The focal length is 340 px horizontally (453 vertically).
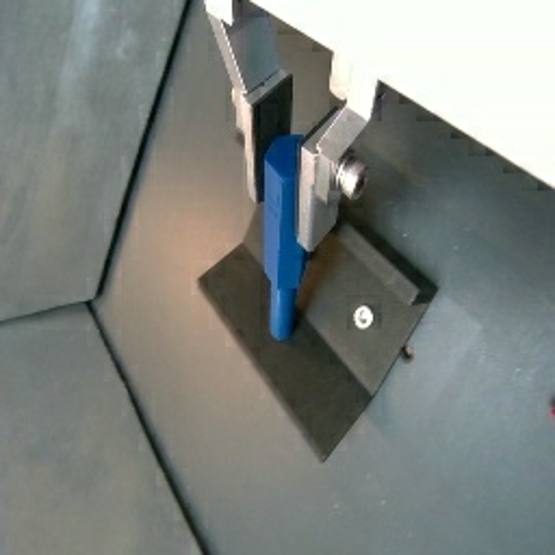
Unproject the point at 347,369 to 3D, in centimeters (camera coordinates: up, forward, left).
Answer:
(-4.1, 20.0, -4.5)

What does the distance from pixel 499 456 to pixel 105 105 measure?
0.354 m

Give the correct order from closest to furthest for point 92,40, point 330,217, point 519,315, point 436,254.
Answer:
1. point 330,217
2. point 519,315
3. point 436,254
4. point 92,40

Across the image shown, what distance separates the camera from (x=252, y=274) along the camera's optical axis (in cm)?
23.4

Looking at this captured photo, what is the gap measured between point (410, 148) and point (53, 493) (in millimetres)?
351

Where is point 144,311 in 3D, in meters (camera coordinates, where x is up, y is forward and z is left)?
(-0.025, 0.329, 0.124)

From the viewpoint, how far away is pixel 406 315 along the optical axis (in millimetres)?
182

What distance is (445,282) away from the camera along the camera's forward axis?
0.177 m

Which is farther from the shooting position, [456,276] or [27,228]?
[27,228]

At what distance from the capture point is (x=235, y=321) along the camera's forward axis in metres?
0.215

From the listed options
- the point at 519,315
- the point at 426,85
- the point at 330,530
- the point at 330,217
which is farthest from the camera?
the point at 330,530

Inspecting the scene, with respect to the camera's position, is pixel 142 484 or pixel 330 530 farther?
pixel 142 484

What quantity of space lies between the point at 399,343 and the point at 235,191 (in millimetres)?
147

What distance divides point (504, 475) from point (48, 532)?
335 millimetres

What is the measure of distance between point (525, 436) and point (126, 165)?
0.340 metres

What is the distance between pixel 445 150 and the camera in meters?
0.177

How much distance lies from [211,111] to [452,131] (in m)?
0.182

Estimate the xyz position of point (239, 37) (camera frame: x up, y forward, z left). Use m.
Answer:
(0.062, 0.116, 0.011)

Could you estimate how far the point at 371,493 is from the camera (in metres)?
0.199

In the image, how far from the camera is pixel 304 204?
0.413ft

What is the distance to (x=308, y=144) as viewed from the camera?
11.2 centimetres

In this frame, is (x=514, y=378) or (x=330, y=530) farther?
(x=330, y=530)

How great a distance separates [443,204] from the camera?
17.8 centimetres
